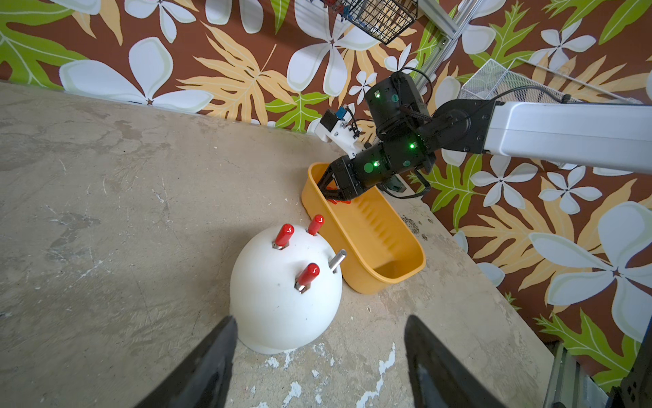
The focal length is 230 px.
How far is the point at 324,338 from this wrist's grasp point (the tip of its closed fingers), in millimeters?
227

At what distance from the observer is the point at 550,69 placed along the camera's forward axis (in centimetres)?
53.9

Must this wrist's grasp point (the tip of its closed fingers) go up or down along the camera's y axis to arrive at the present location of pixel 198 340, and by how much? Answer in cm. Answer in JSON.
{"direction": "down", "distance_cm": 8.2}

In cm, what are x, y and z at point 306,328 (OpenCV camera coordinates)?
(-1.5, 10.7, 20.3)

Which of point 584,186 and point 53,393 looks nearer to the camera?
point 53,393

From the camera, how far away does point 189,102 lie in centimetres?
49.0

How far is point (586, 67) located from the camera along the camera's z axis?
0.496m

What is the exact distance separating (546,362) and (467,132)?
0.533 m

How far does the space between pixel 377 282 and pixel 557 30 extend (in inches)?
27.62

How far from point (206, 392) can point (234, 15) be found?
53.4 centimetres

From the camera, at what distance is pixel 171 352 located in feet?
0.707

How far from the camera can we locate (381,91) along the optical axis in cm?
32.6

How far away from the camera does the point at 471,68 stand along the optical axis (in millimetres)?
676

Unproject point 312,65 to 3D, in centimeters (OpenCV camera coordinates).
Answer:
(-2.7, -31.3, 56.8)

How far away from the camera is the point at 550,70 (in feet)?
1.773

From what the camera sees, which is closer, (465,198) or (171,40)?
(171,40)

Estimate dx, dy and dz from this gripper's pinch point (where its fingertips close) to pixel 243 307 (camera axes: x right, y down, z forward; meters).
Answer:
(-0.072, 0.039, 0.109)

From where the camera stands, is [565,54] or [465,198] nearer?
[565,54]

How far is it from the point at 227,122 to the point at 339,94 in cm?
33.0

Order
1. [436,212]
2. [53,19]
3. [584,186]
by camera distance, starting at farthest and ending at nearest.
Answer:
1. [436,212]
2. [584,186]
3. [53,19]

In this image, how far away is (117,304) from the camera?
0.220m

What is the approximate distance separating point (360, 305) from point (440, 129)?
10.18 inches

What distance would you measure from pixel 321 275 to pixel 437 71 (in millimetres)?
809

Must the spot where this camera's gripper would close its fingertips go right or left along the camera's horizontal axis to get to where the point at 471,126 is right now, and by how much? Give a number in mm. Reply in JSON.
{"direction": "right", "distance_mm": 174}

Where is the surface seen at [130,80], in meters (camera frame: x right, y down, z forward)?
(-0.353, -0.206, 0.417)

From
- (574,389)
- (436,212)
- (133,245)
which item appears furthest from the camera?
(436,212)

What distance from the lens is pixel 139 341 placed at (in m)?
0.210
